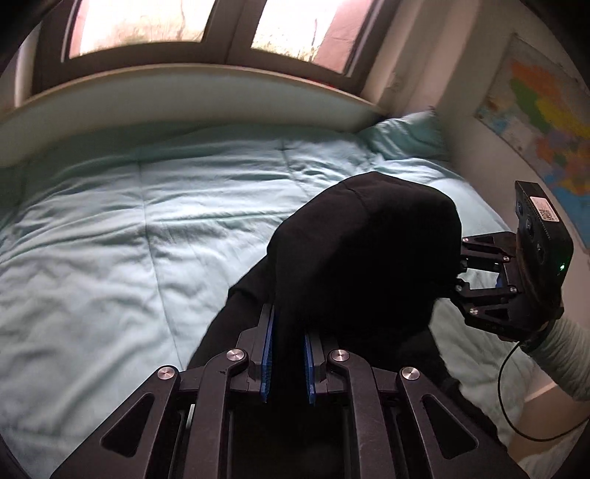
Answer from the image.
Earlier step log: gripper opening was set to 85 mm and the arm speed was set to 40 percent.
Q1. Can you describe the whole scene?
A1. A piece of black cloth is held up above a bed with a pale blue-green cover, with black gripper jaws in the foreground and another black gripper device on the right. Behind the bed there is a window, and a colourful map hangs on the wall to the right.

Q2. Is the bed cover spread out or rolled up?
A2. It is spread out over the bed, with some wrinkles.

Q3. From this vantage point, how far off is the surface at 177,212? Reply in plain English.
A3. From where the picture was taken, the surface at 177,212 is about 38.3 cm away.

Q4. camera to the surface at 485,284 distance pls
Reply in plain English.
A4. Seen from the camera, the surface at 485,284 lies at a depth of 47.2 cm.

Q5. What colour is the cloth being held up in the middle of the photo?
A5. Black

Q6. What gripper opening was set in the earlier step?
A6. The gripper opening was set to 85 mm.

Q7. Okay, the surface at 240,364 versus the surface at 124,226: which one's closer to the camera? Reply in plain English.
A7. Measured from the camera, the closer of the surface at 240,364 and the surface at 124,226 is the surface at 240,364.

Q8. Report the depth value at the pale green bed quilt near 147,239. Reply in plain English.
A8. The distance from the camera to the pale green bed quilt near 147,239 is 32.6 cm.

